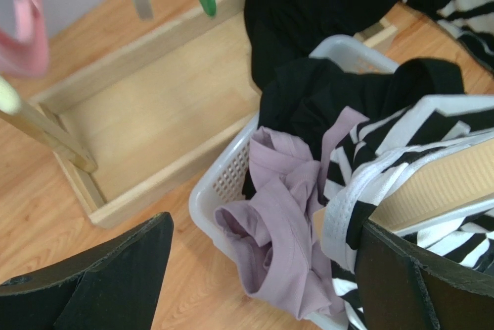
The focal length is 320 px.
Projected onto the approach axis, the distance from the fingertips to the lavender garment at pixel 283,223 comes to 9.9 centimeters.
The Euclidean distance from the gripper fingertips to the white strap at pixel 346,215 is 3.9 centimeters.
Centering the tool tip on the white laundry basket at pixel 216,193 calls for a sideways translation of 6.2 centimeters left.
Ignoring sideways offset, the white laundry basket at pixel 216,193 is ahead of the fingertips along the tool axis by 18.2 centimeters.
